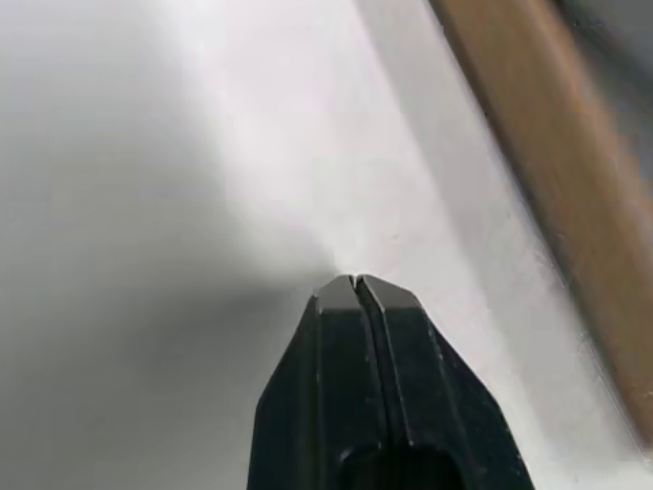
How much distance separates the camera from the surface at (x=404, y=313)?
Close to 2.9 inches.
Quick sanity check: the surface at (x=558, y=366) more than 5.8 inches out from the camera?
No
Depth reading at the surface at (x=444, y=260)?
The surface at (x=444, y=260) sits about 4.7 inches away.
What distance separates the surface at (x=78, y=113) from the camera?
4.1 inches, roughly.
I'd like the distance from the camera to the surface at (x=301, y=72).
4.9 inches from the camera.
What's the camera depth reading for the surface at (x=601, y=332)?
Roughly 4.7 inches.
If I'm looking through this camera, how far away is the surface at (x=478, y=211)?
About 5.0 inches.
